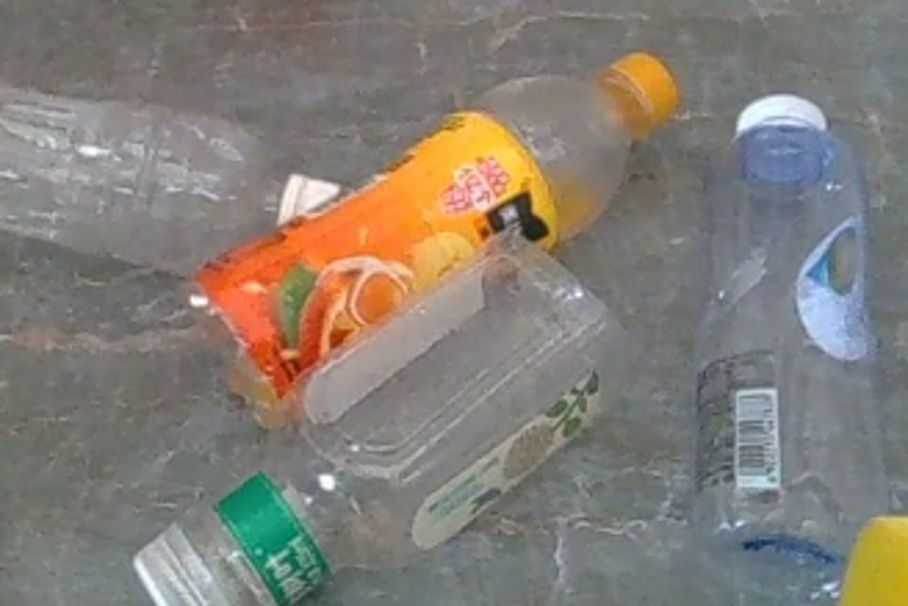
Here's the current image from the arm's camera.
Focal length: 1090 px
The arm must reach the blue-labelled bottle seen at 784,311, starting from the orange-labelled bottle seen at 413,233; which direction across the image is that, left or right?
Right
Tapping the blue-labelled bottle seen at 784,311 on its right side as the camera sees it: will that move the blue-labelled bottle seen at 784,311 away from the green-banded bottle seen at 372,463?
No
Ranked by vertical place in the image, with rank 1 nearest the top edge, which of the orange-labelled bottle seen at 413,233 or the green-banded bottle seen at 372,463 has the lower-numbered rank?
The orange-labelled bottle
